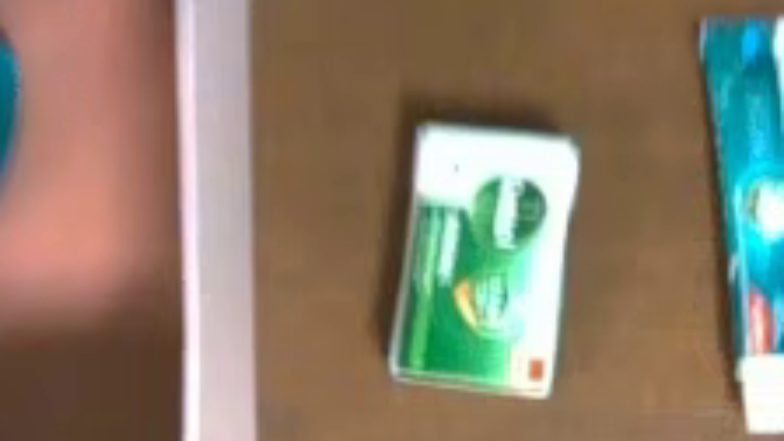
Longest side of the green packet — how long?
Answer:
90 mm
width check, the green packet vs 100 mm: is it wider
Answer:
nope
Length of the straight line joining the toothpaste tube @ (743, 43) and the green packet @ (495, 173)?
Answer:
105 mm
